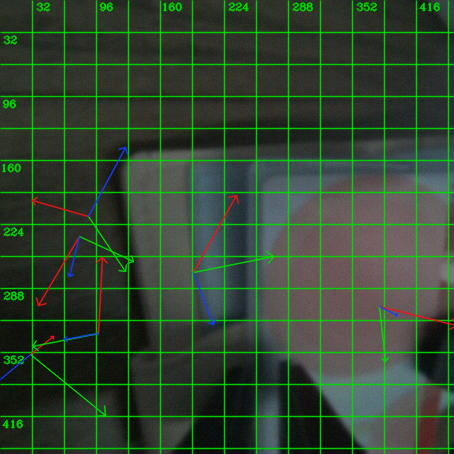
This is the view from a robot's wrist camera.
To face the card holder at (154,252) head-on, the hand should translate 0.9 inches to the left and 1.4 inches up.
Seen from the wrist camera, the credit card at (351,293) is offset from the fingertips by 0.8 inches to the right.
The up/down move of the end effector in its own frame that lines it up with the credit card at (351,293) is 0.8 inches up.
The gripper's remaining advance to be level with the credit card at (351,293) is 0.5 inches.
